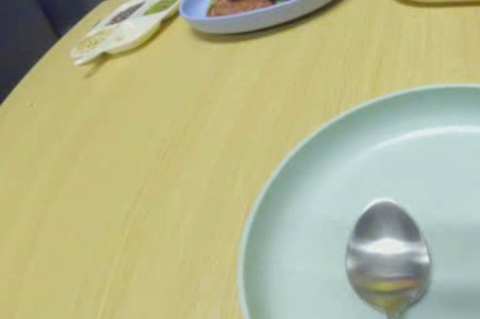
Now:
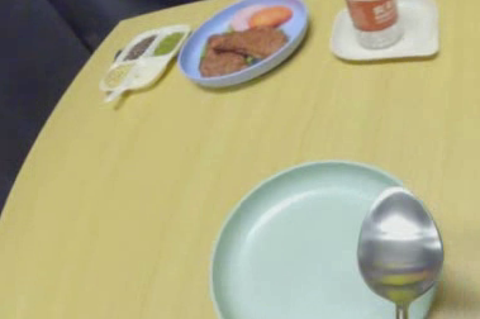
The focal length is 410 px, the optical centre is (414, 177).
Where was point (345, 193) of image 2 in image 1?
[472, 130]
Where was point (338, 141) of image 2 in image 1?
[434, 80]
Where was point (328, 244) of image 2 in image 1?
[467, 218]
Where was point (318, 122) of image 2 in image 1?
[395, 61]
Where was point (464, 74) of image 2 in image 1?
out of view
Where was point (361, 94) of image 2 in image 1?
[447, 33]
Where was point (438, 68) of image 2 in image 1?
out of view
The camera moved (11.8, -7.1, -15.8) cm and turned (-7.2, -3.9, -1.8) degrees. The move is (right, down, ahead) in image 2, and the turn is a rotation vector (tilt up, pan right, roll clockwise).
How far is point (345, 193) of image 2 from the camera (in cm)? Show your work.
In image 1: (472, 130)
Lens distortion: too large to triangulate
Depth ≈ 38.3 cm
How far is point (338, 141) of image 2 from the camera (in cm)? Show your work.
In image 1: (434, 80)
Lens distortion: too large to triangulate
Depth ≈ 43.2 cm
